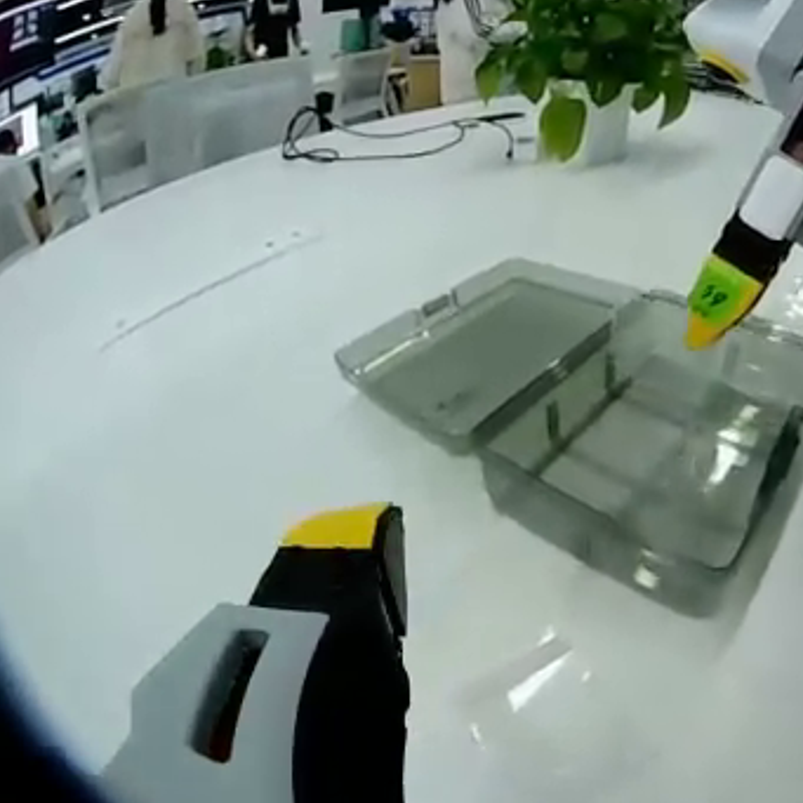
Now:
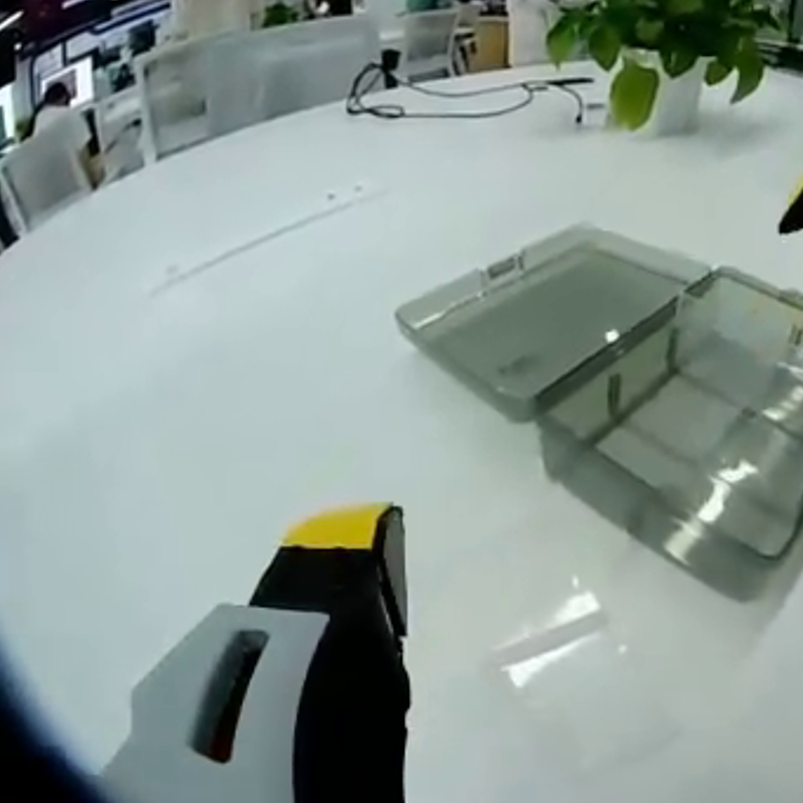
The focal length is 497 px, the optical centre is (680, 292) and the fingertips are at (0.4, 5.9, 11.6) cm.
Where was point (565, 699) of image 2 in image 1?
[534, 729]
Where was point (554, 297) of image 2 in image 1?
[489, 331]
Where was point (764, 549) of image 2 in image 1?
[714, 563]
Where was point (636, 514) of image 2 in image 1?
[584, 539]
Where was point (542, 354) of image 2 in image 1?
[480, 388]
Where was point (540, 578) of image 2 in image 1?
[493, 610]
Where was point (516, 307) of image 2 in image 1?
[454, 343]
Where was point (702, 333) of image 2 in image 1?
[639, 356]
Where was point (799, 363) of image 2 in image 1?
[738, 378]
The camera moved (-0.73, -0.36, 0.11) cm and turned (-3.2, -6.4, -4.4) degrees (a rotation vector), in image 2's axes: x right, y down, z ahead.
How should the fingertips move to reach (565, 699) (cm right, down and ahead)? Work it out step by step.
Match in image 1: (534, 729)
Lens distortion: too large to triangulate
Depth ≈ 12.7 cm
Right of the camera ≈ -4.0 cm
Down from the camera ≈ 14.2 cm
From the fingertips = (right, down, depth) - fingertips = (-4.0, 14.2, 12.7) - (0.4, 5.9, 11.6) = (-4.4, 8.3, 1.1) cm
Is that point where the fingertips would close? no
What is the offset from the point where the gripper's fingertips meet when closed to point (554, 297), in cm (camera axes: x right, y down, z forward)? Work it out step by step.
Match in image 1: (489, 331)
Lens distortion: small
Without the rotation = (489, 331) rotated by (3.2, 6.4, 4.4) degrees = (549, 290)
Parallax in y = 290 - 297 = -7 px, too small to triangulate
Depth ≈ 29.1 cm
Right of the camera = (x - centre x) × depth / focal length = (554 - 680) × 29.1 / 497 = -7.4 cm
Down from the camera = (y - centre y) × depth / focal length = (297 - 292) × 29.1 / 497 = 0.3 cm
From the fingertips = (right, down, depth) - fingertips = (-7.4, 0.3, 29.1) - (0.4, 5.9, 11.6) = (-7.8, -5.6, 17.5) cm
Is that point where the fingertips would close? no
